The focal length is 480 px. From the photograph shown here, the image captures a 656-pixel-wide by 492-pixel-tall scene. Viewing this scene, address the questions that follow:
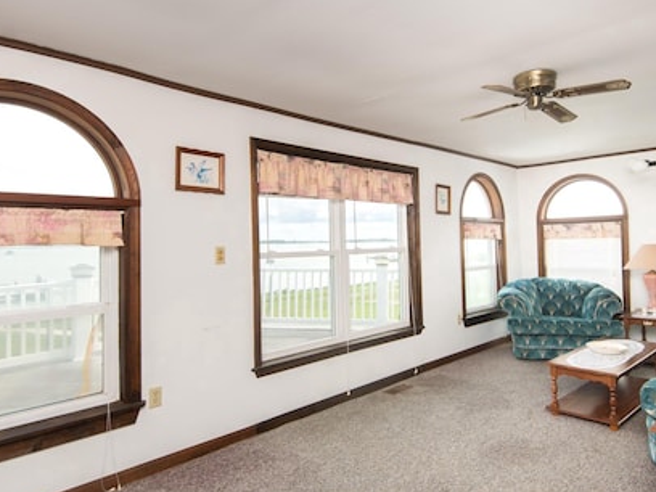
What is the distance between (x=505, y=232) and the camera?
20.2ft

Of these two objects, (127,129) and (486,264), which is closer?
(127,129)

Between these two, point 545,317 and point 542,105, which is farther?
point 545,317

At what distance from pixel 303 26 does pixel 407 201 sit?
2.61 m

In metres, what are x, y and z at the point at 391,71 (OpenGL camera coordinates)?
(0.40, 1.08, -2.93)

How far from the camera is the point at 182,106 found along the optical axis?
3.22 metres

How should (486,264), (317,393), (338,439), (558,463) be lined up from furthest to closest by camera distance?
(486,264), (317,393), (338,439), (558,463)

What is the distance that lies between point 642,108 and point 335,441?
3.49 m

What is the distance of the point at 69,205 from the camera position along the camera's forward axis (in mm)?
2747

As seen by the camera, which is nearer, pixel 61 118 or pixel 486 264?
pixel 61 118

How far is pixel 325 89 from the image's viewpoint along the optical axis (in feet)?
10.7

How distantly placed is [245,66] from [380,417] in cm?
265

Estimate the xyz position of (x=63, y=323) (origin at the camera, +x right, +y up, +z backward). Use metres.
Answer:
(-1.47, -0.43, -2.89)

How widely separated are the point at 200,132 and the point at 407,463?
8.14 ft

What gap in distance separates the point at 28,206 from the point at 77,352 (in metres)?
0.88

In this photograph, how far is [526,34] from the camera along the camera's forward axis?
2.35 m

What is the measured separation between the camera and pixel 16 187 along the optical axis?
2664mm

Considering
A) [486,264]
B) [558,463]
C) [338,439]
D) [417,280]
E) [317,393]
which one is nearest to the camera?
[558,463]

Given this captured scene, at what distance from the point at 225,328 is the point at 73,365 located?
887mm

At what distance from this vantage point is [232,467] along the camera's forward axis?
9.94 ft

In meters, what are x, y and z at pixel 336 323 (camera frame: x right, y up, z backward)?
(0.09, -0.68, -4.25)

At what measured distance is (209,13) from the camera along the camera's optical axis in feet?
7.39

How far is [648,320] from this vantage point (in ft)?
15.1
